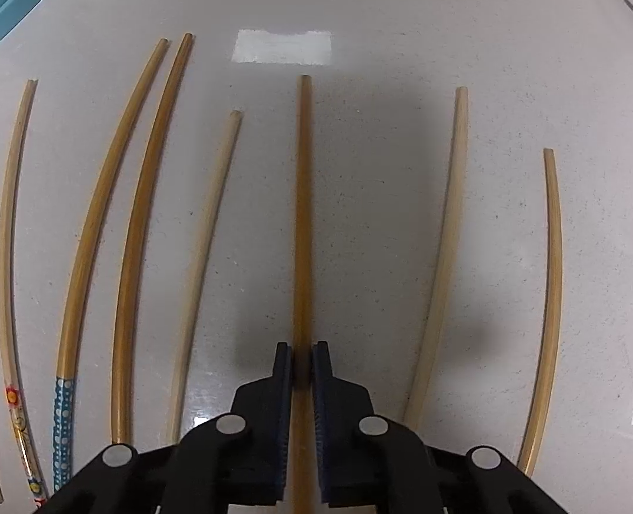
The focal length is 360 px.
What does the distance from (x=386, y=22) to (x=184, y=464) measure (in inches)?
7.55

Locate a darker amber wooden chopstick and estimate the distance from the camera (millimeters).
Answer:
(303, 236), 135 millimeters

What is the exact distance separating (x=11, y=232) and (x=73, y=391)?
85mm

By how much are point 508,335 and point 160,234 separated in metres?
0.147

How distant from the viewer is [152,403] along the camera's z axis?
0.125 meters

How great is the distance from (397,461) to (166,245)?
0.368ft

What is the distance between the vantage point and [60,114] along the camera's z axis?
0.461 feet

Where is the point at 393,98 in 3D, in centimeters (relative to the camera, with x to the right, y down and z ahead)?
(3.4, -6.9, 14.4)

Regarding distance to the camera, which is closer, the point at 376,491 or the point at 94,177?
the point at 376,491

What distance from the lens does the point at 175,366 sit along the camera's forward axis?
12.7 cm

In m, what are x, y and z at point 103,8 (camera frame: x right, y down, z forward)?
(-0.126, -0.150, 0.150)

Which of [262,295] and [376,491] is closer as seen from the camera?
[376,491]

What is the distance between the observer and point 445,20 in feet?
0.498

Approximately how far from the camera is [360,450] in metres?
0.073

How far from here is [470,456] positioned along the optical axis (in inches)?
2.60

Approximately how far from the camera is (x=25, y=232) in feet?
0.434

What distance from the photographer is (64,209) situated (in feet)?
0.440

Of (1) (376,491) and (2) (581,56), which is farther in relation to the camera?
(2) (581,56)
